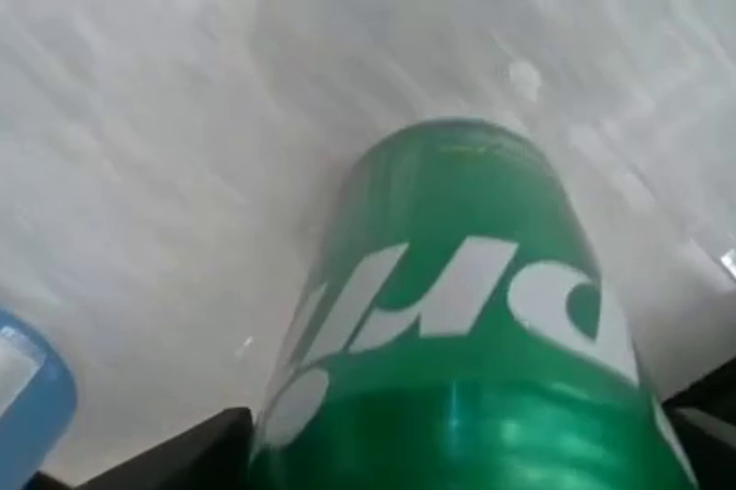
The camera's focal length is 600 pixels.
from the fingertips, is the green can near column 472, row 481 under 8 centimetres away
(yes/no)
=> yes
